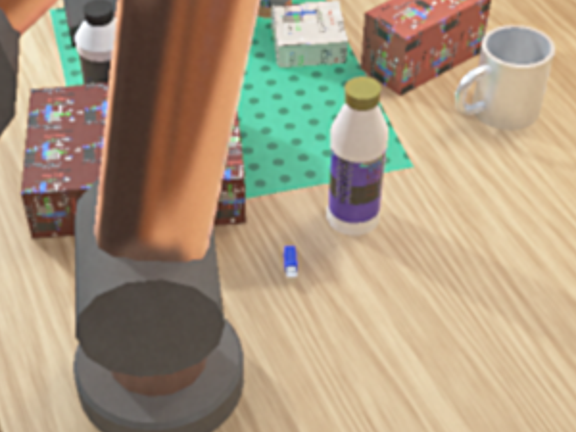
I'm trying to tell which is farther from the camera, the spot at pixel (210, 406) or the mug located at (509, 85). mug located at (509, 85)
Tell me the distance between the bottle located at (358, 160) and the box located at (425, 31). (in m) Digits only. 0.235
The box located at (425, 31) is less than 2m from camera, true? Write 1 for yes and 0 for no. 1
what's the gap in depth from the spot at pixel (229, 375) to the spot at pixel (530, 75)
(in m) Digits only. 0.228
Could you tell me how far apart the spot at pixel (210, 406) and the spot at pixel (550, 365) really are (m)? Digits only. 0.289
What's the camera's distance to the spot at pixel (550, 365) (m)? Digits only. 0.912
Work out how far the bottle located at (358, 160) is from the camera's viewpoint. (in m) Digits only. 0.956
